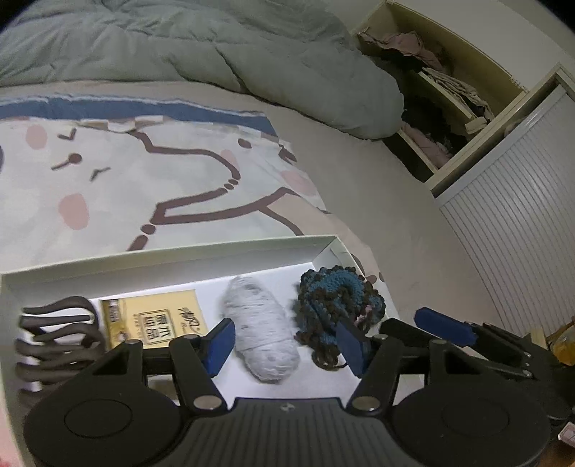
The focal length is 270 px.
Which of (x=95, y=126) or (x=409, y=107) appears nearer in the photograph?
(x=95, y=126)

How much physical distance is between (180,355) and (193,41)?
1.932 ft

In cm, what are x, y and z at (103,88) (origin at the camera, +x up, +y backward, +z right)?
(29.3, -29.8, -30.9)

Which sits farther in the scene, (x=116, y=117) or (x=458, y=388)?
(x=116, y=117)

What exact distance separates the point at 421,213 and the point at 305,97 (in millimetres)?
475

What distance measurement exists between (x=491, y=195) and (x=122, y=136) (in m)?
1.070

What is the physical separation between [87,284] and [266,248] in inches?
6.18

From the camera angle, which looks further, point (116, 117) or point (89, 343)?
point (116, 117)

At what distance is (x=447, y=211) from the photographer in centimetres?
88.6

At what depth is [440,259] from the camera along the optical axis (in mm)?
638

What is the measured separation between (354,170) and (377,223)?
176 mm

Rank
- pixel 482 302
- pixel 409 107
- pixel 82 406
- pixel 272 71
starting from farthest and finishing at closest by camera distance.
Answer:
pixel 409 107 > pixel 482 302 > pixel 272 71 > pixel 82 406

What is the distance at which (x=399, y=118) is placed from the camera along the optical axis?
34.37 inches

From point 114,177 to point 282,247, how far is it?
0.632 ft

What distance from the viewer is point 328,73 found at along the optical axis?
68.3cm

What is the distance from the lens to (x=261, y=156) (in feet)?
1.243

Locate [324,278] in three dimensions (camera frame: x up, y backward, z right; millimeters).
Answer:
(-15, -257, 36)

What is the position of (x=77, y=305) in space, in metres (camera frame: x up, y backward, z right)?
(-0.025, -0.120, -0.122)

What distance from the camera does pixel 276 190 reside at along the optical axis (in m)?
0.347

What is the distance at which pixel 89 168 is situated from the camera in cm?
21.3

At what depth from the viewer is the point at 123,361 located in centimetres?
8.1

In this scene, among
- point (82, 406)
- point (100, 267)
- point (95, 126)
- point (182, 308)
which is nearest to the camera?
point (82, 406)

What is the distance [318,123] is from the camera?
0.682 metres
